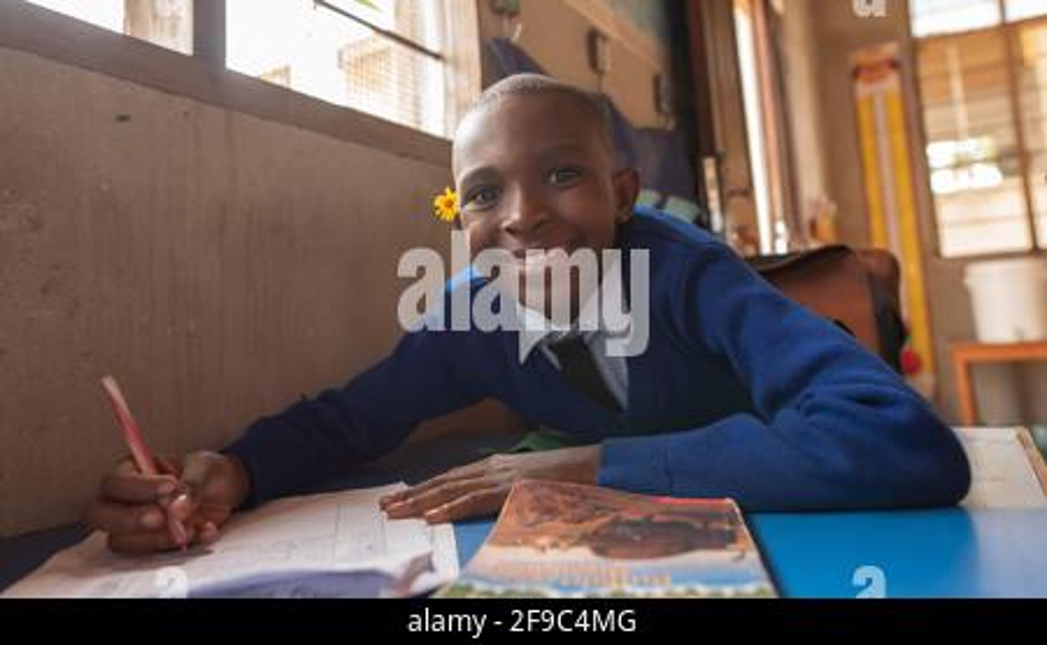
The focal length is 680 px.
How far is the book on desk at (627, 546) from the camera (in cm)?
26.8
